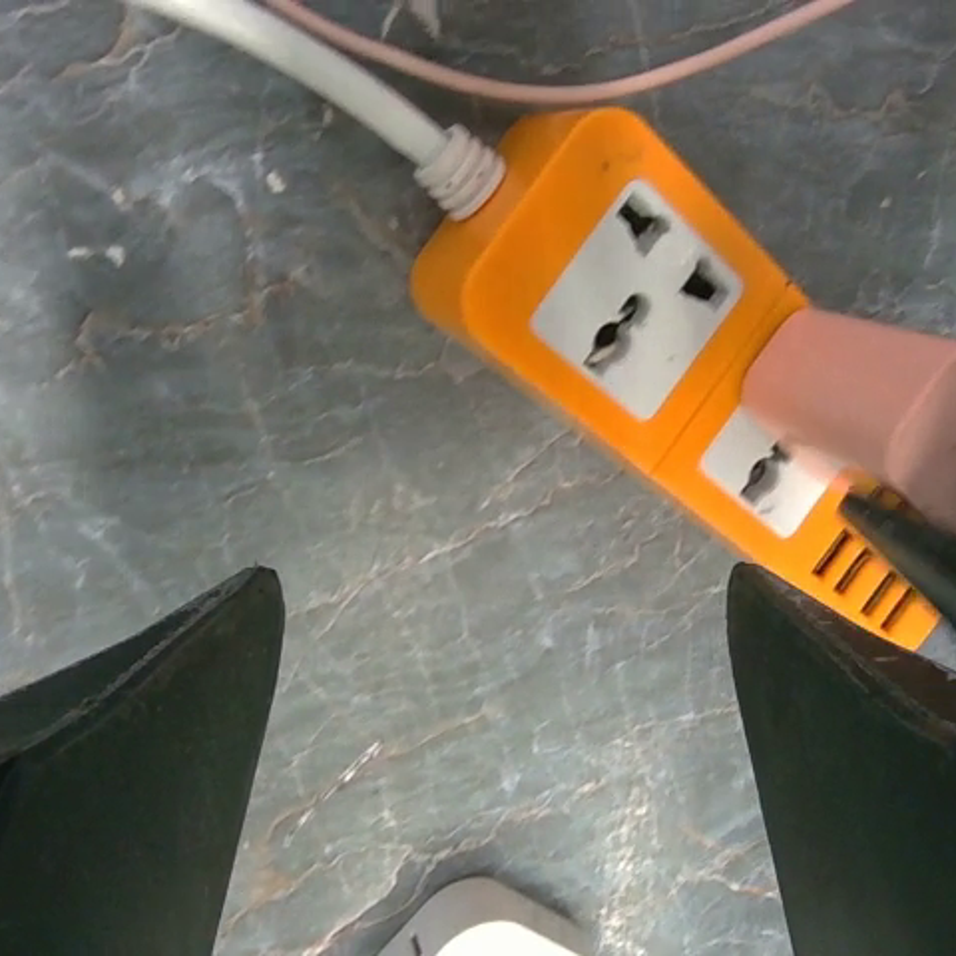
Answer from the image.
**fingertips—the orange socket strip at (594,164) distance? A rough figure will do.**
3 in

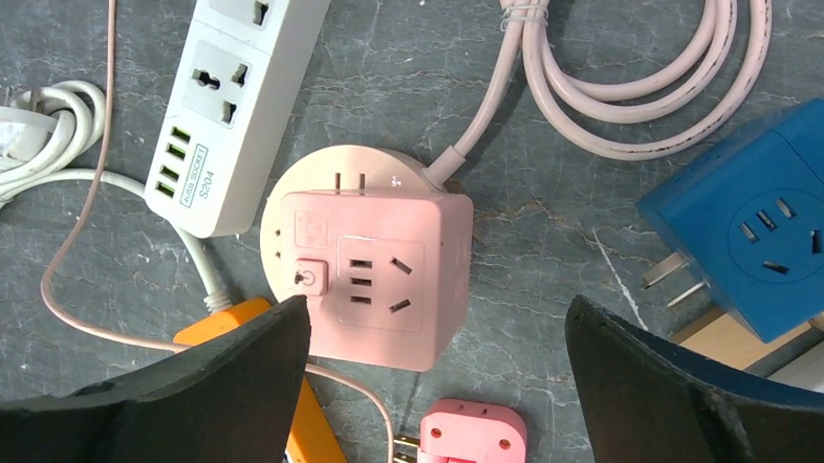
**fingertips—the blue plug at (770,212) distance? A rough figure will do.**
4 in

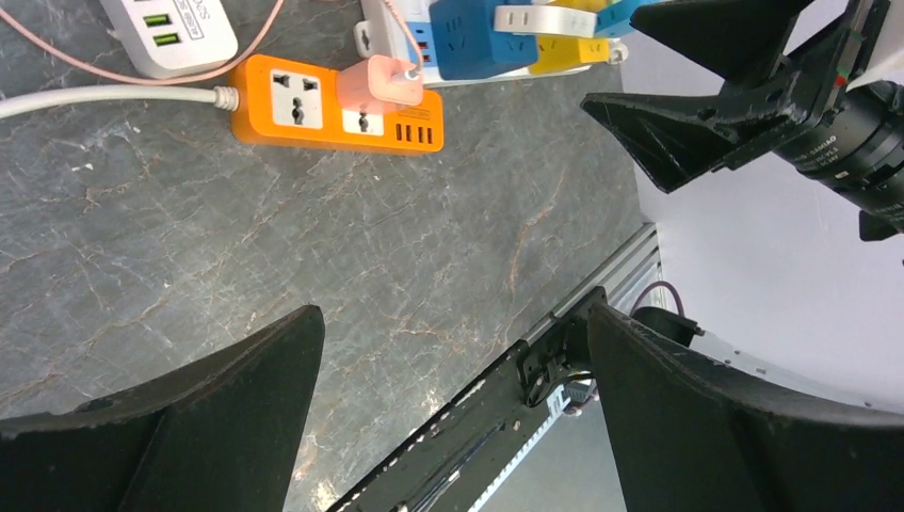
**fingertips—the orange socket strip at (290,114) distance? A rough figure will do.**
8 in

